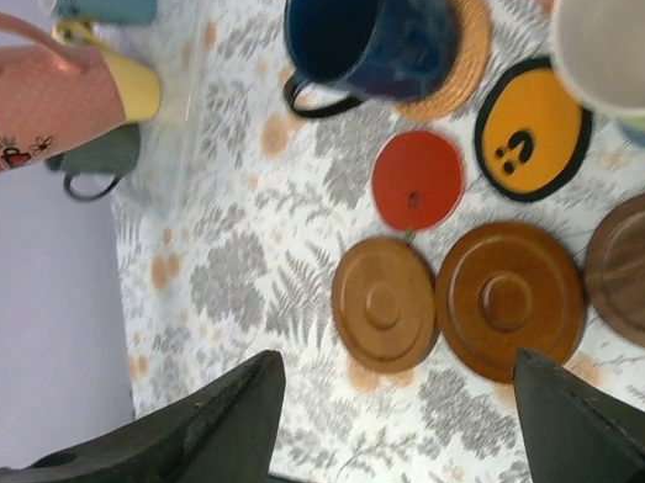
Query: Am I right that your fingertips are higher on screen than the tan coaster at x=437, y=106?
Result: No.
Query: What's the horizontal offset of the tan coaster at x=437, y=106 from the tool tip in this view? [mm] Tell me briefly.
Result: Just about 26 millimeters to the right.
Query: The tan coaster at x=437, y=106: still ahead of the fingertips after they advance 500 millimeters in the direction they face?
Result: No.
